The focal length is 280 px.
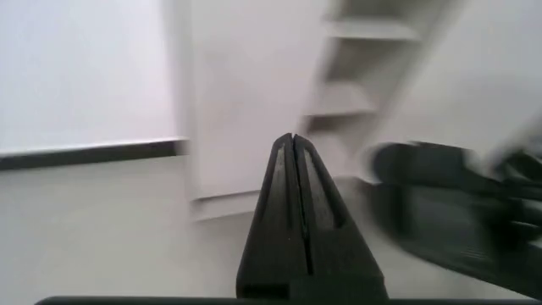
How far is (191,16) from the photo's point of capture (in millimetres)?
306

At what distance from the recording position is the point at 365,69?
48.3cm

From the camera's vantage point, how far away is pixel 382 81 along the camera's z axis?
510 millimetres
